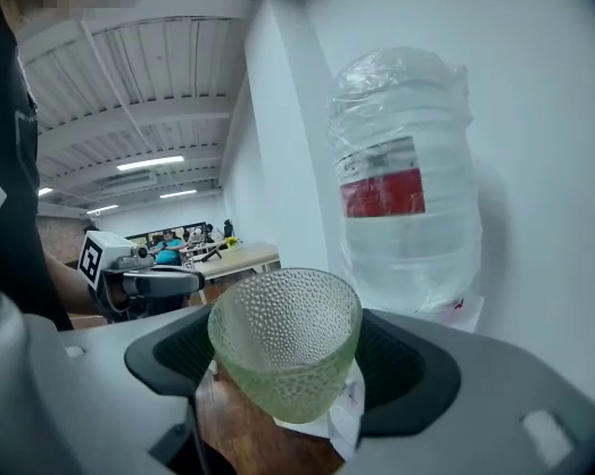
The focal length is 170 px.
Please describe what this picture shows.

A gripper with dark pads holds a textured, greenish translucent cup near a large plastic-wrapped water bottle on a dispenser, with a table and people in the background of a white-walled room.

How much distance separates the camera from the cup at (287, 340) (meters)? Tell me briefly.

0.10 m, roughly.

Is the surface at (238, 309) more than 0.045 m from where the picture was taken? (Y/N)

Y

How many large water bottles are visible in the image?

One large bottle.

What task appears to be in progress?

A gripper appears to be holding a cup near a water dispenser, possibly to fill it.

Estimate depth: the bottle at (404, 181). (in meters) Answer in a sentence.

It's about 0.21 m away.

